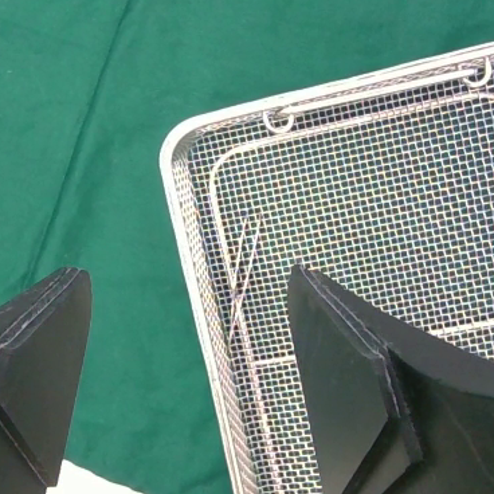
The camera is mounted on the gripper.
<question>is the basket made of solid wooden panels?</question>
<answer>no, it's metal wire mesh</answer>
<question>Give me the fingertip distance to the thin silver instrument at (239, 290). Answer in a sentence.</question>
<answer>The Euclidean distance from the gripper fingertips to the thin silver instrument at (239, 290) is 9.2 inches.</answer>
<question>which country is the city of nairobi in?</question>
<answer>kenya</answer>
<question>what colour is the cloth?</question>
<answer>the cloth is green.</answer>
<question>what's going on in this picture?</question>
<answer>a dark two-fingered gripper is held over a wire mesh basket with a thin metal tool in it, all on a cloth-covered surface.</answer>
